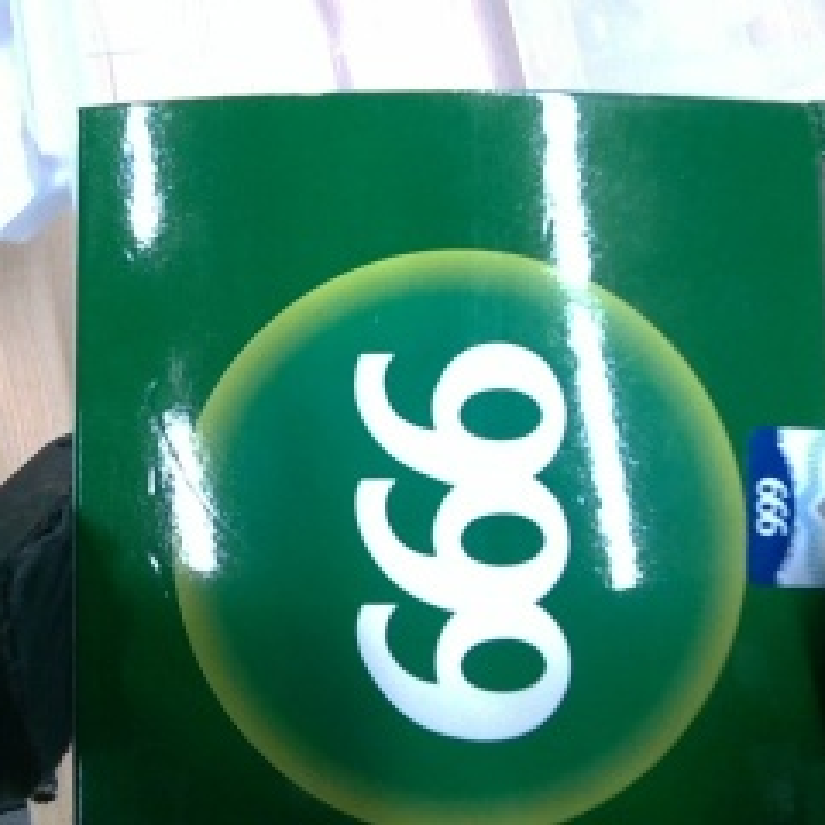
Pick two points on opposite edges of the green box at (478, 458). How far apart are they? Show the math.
Actual size ≈ 6.3 cm
Opposite edges: (80, 458), (744, 458)
Apparent size = 744 - 80 = 664 px
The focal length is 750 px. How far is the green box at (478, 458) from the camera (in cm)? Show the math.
Distance from the camera = focal length · actual size / apparent size = 750 · 6.3 / 664 = 7.1 cm
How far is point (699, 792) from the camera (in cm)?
7.2
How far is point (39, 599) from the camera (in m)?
0.067
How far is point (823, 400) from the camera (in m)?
0.072
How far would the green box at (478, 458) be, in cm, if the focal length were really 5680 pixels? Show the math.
Distance from the camera = focal length · actual size / apparent size = 5680 · 6.3 / 664 = 53.9 cm
